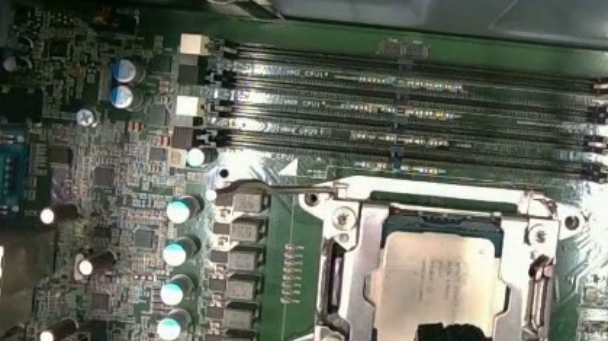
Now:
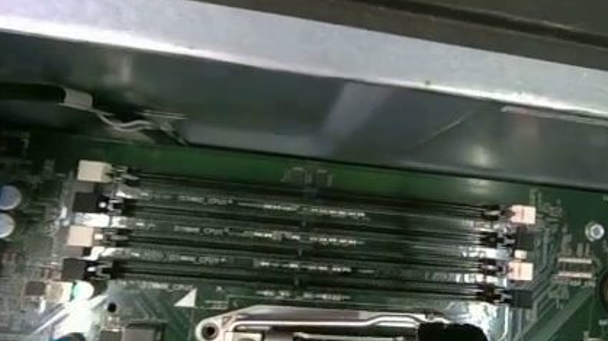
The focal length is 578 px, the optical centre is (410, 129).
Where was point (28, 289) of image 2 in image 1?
[151, 154]
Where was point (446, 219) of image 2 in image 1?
[549, 93]
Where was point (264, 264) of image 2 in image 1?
[361, 136]
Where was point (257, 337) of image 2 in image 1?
[355, 206]
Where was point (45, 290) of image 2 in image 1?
[166, 156]
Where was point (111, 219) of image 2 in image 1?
[213, 91]
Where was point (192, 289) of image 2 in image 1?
[293, 159]
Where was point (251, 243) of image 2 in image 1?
[348, 115]
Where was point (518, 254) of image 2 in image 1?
out of view
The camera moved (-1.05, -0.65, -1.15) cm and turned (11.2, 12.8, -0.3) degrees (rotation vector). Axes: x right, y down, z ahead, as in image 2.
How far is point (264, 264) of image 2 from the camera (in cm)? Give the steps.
Match in image 1: (361, 136)
Lens distortion: small
With the camera's turn undone = (361, 136) rotated by (-11.2, -12.8, 0.3) degrees = (223, 254)
Parallax in x = 223 - 264 = -41 px
Pixels from centre = 223 - 410 = -187 px
Depth = (focal length * move right - pixels from centre * move ahead) / parallax = (578 * (-1.05) - (-187) * (-1.15)) / (-41) = (-606.9 - 215.05) / (-41) = -821.95 / (-41) = 20.0 cm
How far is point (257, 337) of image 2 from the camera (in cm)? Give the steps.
Match in image 1: (355, 206)
Lens distortion: small
With the camera's turn undone = (355, 206) rotated by (-11.2, -12.8, 0.3) degrees = (212, 332)
Parallax in x = 212 - 257 = -45 px
Pixels from centre = 212 - 410 = -198 px
Depth = (focal length * move right - pixels from centre * move ahead) / parallax = (578 * (-1.05) - (-198) * (-1.15)) / (-45) = (-606.9 - 227.7) / (-45) = -834.6 / (-45) = 18.5 cm
